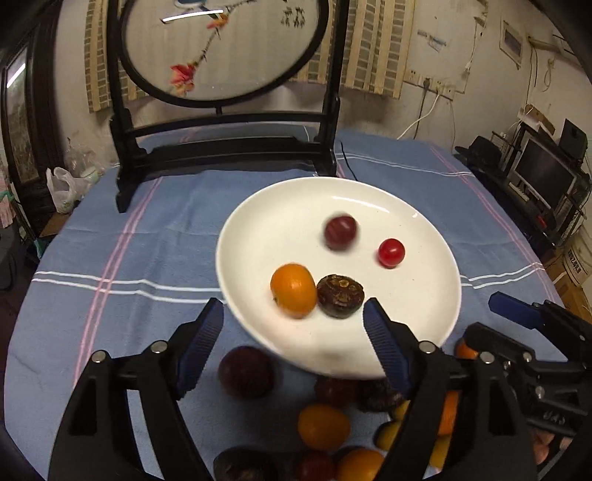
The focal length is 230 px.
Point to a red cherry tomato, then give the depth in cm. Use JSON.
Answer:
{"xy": [391, 253], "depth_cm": 22.4}

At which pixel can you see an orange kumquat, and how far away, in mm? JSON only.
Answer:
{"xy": [293, 290], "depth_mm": 168}

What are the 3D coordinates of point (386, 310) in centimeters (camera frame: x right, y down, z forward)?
(9.2, 6.5, 20.2)

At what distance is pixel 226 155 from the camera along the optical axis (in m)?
0.337

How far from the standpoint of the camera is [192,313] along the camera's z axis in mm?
191

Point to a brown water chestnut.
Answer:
[340, 296]

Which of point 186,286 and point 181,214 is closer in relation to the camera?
point 186,286

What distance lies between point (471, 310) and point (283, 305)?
0.227m

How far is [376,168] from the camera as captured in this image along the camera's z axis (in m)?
0.422

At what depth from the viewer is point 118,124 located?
241mm

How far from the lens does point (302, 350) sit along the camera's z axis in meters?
0.160

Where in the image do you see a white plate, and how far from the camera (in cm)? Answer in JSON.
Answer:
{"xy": [370, 207], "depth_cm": 29.7}

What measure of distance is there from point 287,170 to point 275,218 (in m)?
0.148

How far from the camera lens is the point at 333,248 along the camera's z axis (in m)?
0.250

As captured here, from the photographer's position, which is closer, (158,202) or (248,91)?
(248,91)

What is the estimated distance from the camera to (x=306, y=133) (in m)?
0.499

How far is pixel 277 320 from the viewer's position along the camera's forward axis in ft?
0.607

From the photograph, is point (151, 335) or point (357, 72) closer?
point (151, 335)

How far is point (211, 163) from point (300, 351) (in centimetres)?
31.4

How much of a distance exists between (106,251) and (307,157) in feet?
1.108

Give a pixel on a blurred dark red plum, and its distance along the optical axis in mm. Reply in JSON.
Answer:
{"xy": [340, 232], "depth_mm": 230}

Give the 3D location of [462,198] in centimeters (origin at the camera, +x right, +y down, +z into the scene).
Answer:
(36.3, -9.6, 38.0)

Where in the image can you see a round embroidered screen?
(222, 48)
